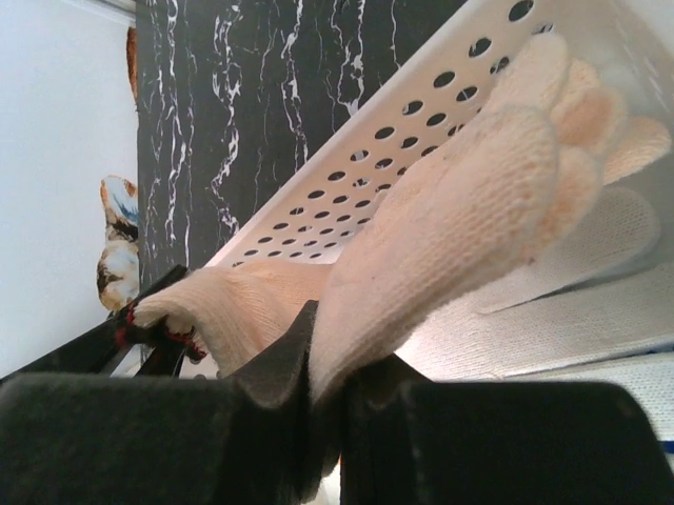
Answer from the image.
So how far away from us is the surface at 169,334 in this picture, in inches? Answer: 5.7
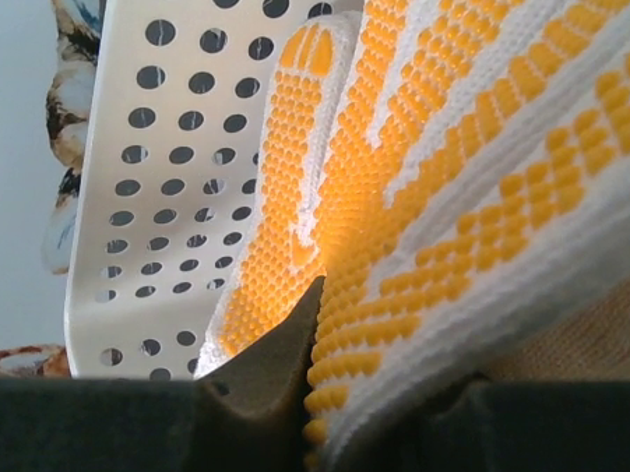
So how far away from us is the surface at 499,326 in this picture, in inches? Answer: 2.5
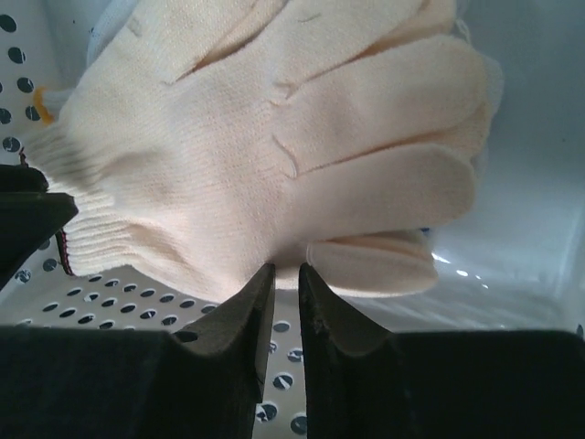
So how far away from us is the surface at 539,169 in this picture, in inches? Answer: 5.4
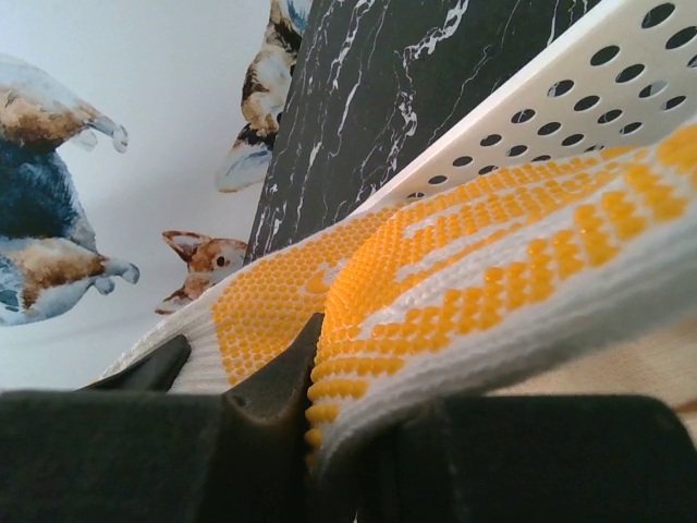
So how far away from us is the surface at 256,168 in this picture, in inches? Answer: 23.8
